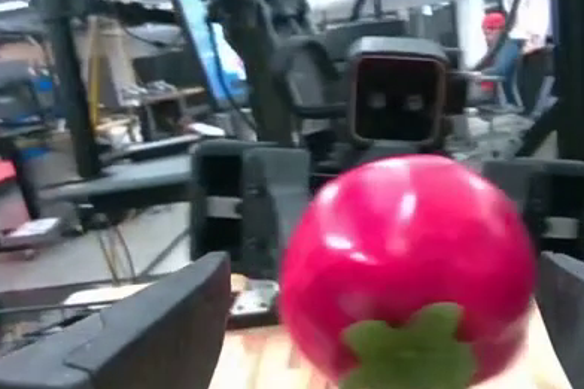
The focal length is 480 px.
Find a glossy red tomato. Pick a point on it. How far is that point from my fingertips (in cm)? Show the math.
Where the fingertips would meet: pixel (387, 272), depth ≈ 11.0 cm
Glossy red tomato: pixel (408, 242), depth ≈ 10.8 cm
Ahead = object depth − fingertip depth = 10.8 − 11.0 = -0.2 cm
Right of the fingertips ≈ 0.5 cm
Down from the fingertips ≈ -0.7 cm
Distance = √(ahead² + right² + down²) = √((-0.2)² + 0.5² + (-0.7)²) = 0.9 cm
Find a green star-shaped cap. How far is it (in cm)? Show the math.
Position in the image: (416, 362)
Edge pixels: (338, 387), (473, 354)
Apparent span = √((473 − 338)² + (387 − 354)²) = 139 px
True span ≈ 3.3 cm
Depth = focal length × true span ÷ apparent span = 480 × 3.3 ÷ 139 = 11.4 cm
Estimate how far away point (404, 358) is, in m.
0.110
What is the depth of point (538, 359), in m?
0.481
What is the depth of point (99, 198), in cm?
97.9
